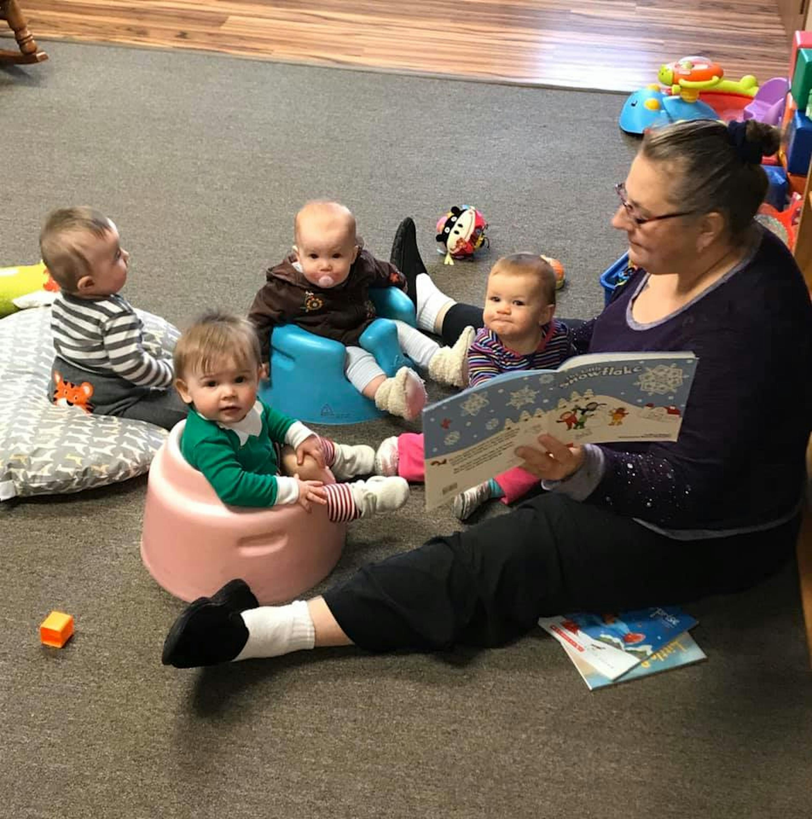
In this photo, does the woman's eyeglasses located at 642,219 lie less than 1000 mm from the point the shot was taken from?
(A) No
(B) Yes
(A)
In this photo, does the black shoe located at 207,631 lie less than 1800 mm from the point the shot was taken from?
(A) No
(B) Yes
(A)
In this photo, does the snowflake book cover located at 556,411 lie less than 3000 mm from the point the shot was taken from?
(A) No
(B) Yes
(B)
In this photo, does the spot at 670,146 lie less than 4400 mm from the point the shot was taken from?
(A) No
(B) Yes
(B)
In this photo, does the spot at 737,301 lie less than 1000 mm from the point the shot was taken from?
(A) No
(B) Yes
(A)
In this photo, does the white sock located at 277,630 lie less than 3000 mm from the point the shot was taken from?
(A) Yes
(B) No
(A)
